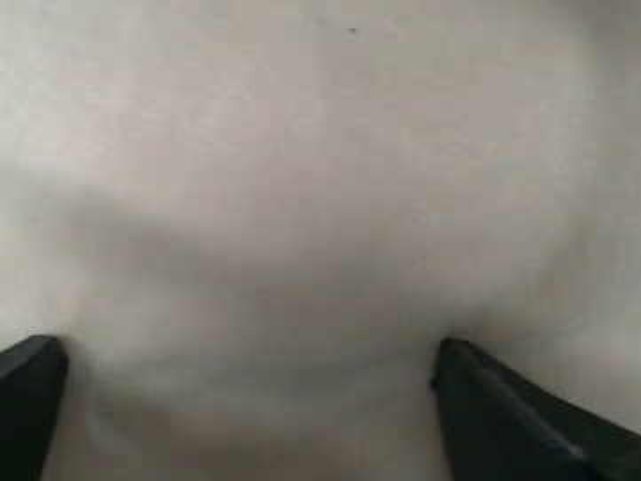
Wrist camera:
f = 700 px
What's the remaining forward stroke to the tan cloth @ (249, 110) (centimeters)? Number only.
3

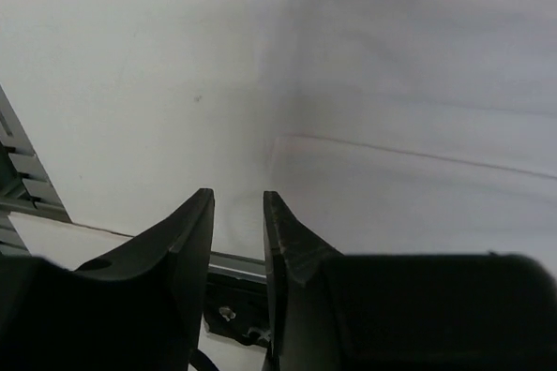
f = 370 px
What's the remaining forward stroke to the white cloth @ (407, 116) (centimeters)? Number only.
5

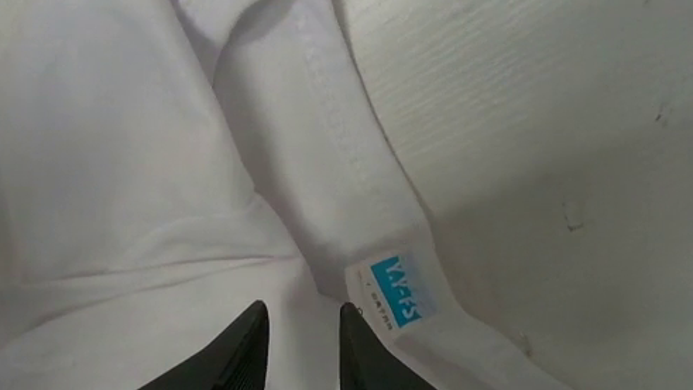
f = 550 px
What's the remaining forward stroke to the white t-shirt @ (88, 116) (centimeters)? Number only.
5

